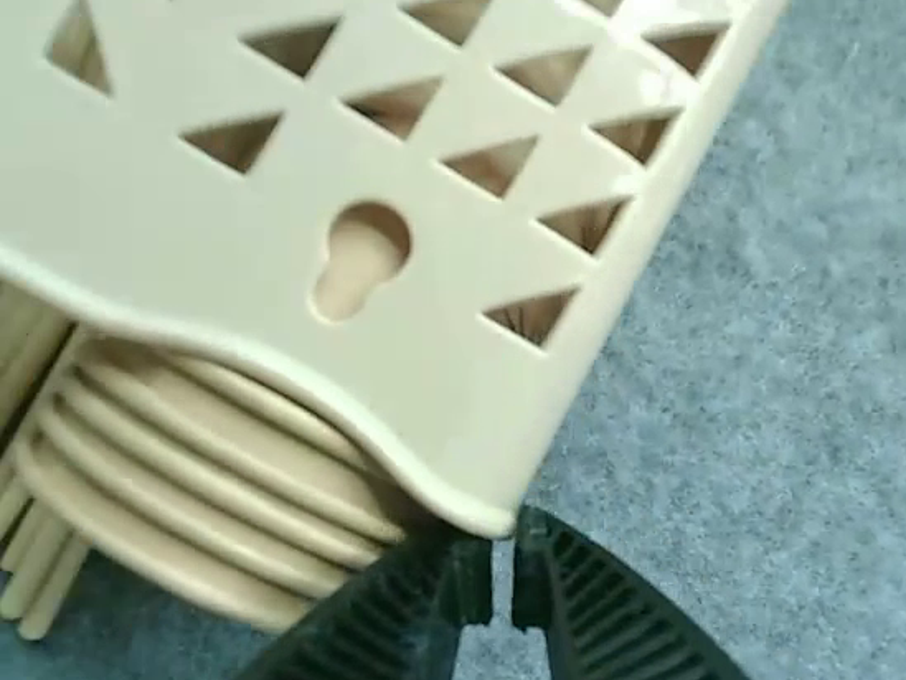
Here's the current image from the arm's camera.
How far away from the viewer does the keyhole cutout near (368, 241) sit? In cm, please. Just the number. 11.8
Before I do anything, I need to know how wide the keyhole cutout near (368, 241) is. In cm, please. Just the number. 1.1
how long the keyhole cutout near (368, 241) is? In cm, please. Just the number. 1.8
